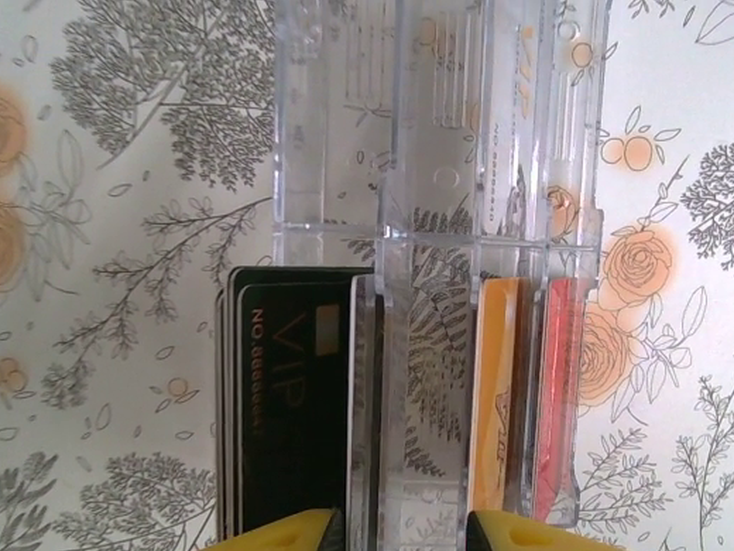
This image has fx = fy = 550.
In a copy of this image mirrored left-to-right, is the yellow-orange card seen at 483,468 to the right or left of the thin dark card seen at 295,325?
left

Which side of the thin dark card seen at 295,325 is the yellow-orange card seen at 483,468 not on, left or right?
left

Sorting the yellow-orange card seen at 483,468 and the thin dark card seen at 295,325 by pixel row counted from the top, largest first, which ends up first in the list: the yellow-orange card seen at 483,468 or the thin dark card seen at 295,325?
the yellow-orange card

